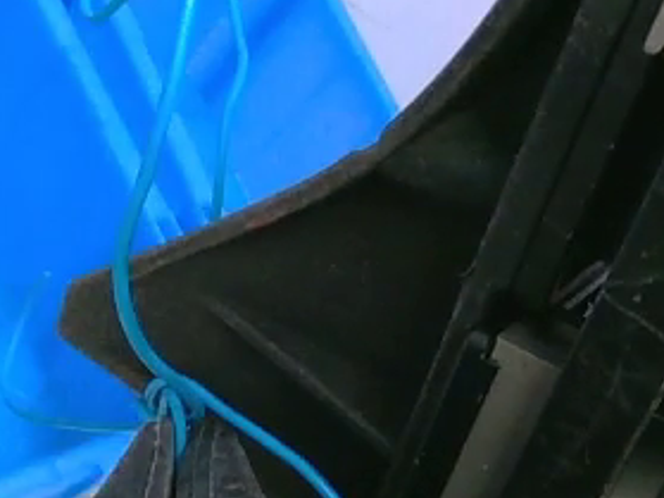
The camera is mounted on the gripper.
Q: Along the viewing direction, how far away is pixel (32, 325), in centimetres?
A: Roughly 39.3 cm from the viewpoint.
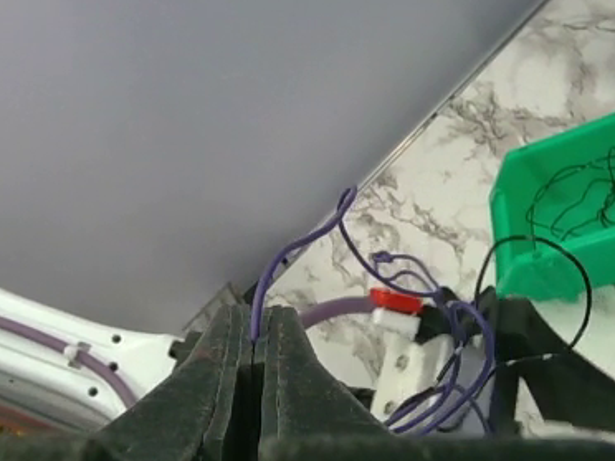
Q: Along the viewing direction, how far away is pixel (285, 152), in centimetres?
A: Roughly 81.5 cm from the viewpoint.
